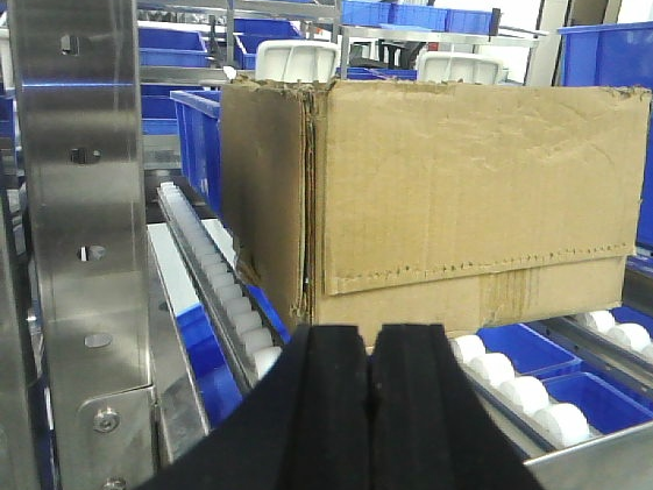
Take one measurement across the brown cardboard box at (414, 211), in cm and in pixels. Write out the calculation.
True span ≈ 40.3 cm
Edges: (224, 211), (638, 211)
Span in pixels = 638 - 224 = 414 px
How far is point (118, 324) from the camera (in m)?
0.310
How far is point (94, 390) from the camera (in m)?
0.328
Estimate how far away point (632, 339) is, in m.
0.491
